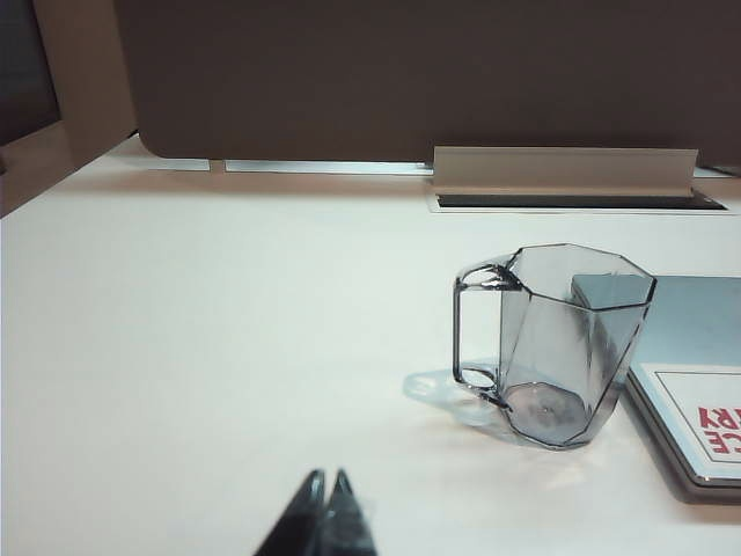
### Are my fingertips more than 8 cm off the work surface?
yes

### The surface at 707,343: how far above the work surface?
2.0 cm

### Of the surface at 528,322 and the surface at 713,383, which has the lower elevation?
the surface at 713,383

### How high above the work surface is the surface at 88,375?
0.0 cm

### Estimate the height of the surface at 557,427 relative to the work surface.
1.7 cm

